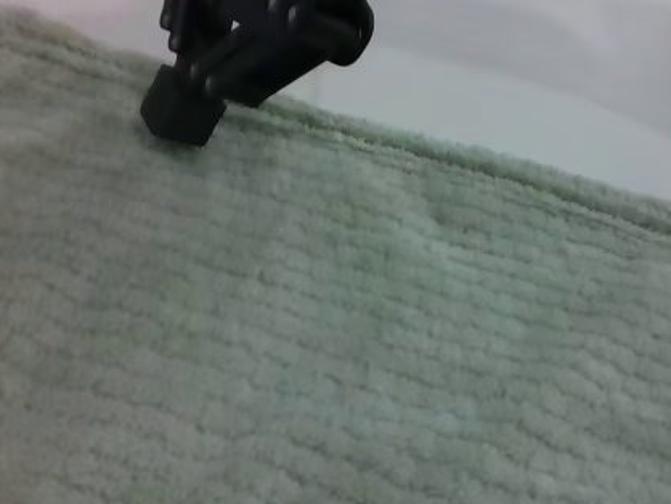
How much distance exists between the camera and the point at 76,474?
8.95 inches

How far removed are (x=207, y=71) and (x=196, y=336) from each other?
93 millimetres

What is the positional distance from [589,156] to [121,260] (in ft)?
0.635

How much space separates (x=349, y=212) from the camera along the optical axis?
32.0cm

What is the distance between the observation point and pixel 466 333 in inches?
11.25

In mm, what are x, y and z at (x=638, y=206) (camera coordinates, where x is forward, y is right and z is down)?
(344, 107, -16)

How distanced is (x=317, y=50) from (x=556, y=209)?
4.07 inches

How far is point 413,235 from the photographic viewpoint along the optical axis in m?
0.316

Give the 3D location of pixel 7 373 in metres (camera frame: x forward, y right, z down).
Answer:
(0.247, -0.081, 0.030)

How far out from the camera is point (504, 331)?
0.946ft

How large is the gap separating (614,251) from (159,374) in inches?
6.26

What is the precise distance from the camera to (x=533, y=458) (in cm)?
25.4

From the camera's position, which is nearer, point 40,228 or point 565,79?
point 40,228

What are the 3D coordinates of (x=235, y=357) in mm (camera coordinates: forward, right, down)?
(264, -27, 28)

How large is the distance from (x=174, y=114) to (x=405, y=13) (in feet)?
0.529

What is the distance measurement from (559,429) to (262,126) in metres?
0.153

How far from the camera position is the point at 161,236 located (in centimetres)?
29.5

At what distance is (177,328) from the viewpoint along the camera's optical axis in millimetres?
268

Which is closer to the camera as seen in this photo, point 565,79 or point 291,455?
point 291,455

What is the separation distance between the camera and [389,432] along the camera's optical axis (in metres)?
0.253
